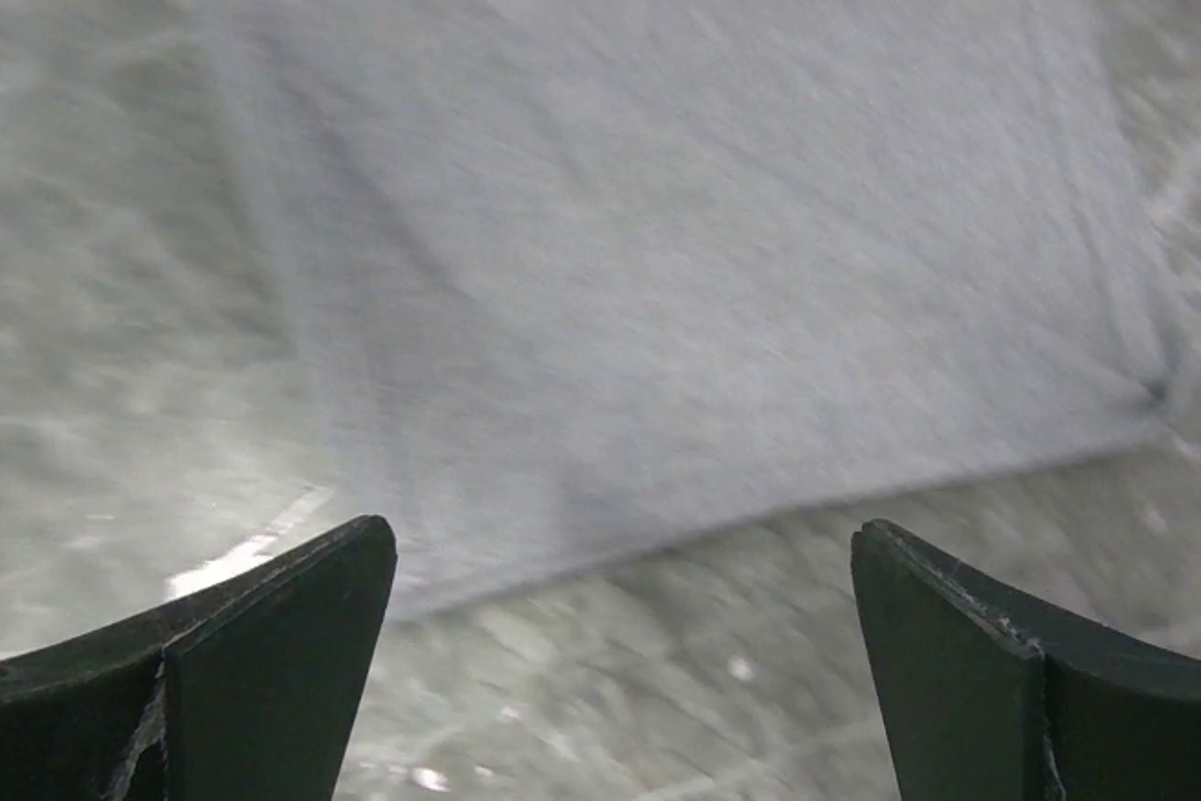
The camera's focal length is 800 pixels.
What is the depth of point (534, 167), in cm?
23.2
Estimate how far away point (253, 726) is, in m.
0.099
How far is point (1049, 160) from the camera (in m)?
0.240
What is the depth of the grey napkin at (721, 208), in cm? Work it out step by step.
True size: about 25.5 cm
Endpoints: (290, 310), (1113, 117)
Size in pixels = sqrt((1113 - 290)^2 + (310 - 117)^2) = 845 px
Distance = focal length * true size / size in pixels = 800 * 25.5 / 845 = 24.1 cm
